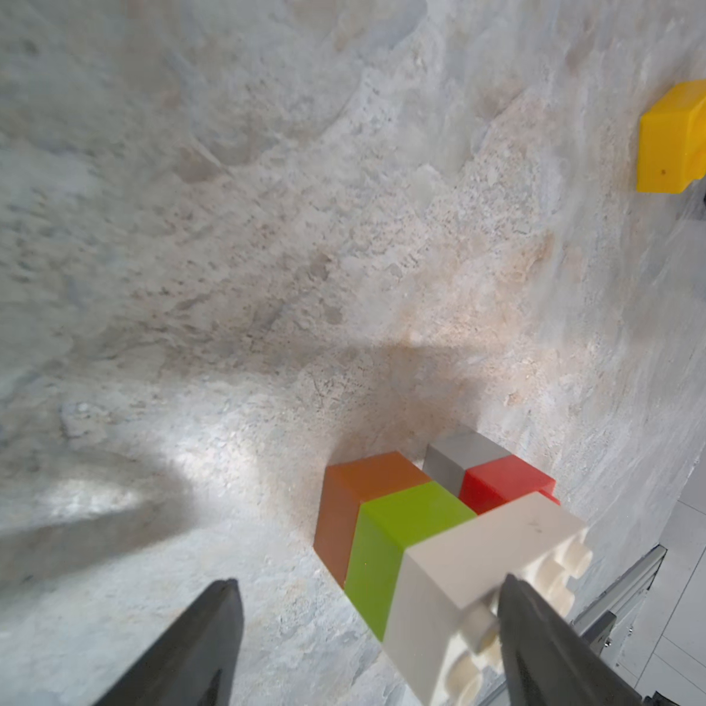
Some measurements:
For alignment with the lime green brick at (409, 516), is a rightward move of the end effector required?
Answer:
yes
